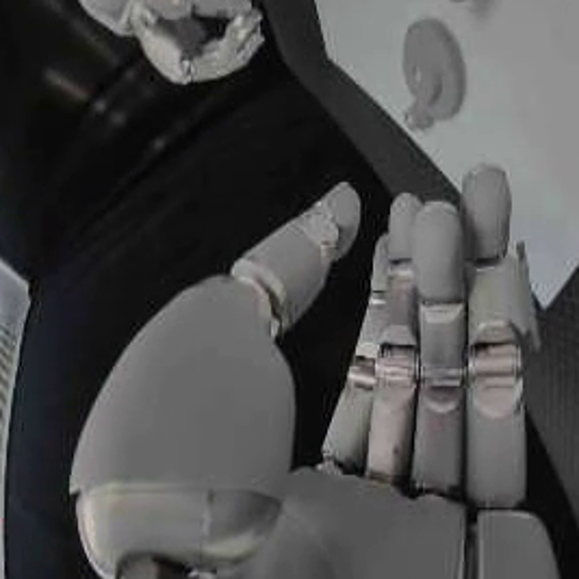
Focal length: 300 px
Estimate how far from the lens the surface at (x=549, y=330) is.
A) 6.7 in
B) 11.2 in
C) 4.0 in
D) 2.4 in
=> A
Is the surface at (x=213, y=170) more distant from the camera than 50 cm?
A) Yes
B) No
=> A
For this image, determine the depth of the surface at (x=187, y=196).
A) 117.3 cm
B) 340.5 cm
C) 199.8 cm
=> A
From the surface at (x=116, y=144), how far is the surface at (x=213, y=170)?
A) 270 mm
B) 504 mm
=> B
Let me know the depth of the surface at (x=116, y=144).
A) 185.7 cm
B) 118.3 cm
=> B
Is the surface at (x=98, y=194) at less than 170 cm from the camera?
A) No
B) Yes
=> B
